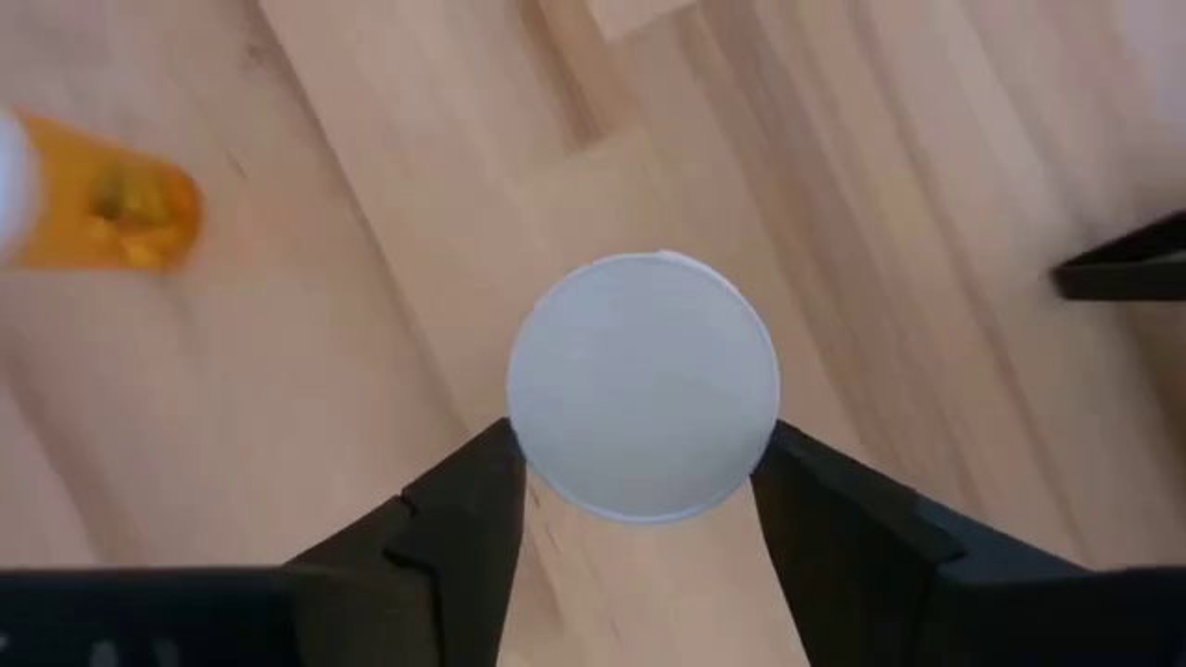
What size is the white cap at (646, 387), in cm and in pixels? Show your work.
True span ≈ 4.4 cm
Opposite edges: (508, 387), (779, 387)
Span in pixels = 779 - 508 = 271 px
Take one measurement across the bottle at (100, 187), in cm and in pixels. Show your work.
True span ≈ 3.6 cm
Opposite edges: (100, 141), (100, 267)
Span in pixels = 267 - 141 = 126 px
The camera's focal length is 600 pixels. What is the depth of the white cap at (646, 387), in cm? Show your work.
Distance = focal length × true span / span in pixels = 600 × 4.4 / 271 = 9.7 cm
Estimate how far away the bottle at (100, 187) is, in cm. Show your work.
Distance = focal length × true span / span in pixels = 600 × 3.6 / 126 = 17.1 cm
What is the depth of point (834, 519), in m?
0.076
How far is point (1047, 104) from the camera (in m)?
0.179
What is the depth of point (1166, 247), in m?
0.172
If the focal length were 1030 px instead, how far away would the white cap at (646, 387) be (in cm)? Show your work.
Distance = focal length × true span / span in pixels = 1030 × 4.4 / 271 = 16.7 cm
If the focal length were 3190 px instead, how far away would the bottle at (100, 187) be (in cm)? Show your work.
Distance = focal length × true span / span in pixels = 3190 × 3.6 / 126 = 91.1 cm
